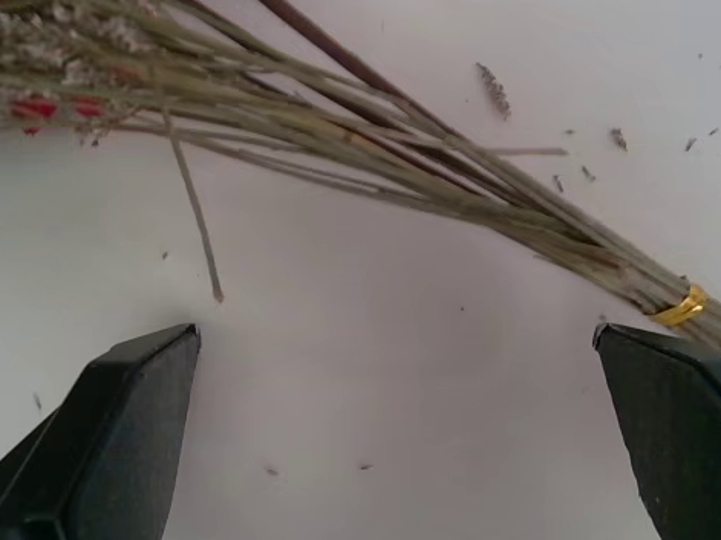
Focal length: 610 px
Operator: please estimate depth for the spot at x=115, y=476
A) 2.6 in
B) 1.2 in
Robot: A
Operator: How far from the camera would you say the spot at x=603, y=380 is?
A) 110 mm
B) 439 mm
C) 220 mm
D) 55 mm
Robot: A
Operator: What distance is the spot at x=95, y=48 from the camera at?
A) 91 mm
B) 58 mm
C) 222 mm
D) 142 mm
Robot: A
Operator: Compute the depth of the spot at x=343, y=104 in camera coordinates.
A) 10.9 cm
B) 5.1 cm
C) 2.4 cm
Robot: A
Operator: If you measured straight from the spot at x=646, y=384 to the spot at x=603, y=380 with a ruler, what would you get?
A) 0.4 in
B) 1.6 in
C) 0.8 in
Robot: C
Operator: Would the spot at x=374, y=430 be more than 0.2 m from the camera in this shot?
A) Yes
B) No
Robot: B
